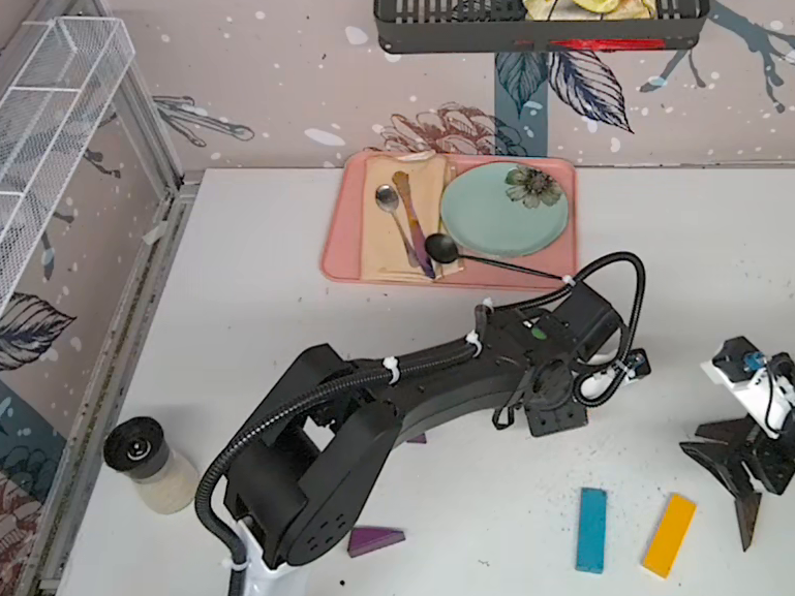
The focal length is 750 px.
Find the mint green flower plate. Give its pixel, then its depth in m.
(500, 209), 1.163 m
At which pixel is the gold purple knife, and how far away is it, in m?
(404, 177), 1.220 m
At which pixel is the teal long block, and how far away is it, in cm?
(593, 502), 87.9 cm
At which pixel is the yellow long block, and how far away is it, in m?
(666, 545), 0.856 m
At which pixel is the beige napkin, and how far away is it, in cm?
(403, 200), 118.3 cm
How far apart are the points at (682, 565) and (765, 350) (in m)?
0.315
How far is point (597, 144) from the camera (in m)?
1.238
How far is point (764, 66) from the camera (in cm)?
114.0
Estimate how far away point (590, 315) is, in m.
0.741
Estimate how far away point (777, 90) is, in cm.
116.5
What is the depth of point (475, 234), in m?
1.112
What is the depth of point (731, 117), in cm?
120.3
